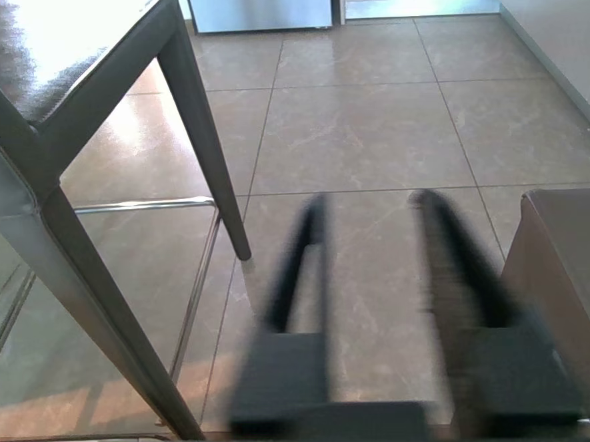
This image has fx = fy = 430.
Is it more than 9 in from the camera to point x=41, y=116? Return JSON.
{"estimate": true}
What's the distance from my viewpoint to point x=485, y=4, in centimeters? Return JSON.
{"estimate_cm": 181.5}
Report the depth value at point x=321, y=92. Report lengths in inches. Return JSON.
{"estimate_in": 57.7}
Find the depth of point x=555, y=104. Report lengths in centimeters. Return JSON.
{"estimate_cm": 127.6}
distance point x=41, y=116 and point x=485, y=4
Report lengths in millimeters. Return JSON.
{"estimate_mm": 2001}
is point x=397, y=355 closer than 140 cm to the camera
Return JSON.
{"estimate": true}
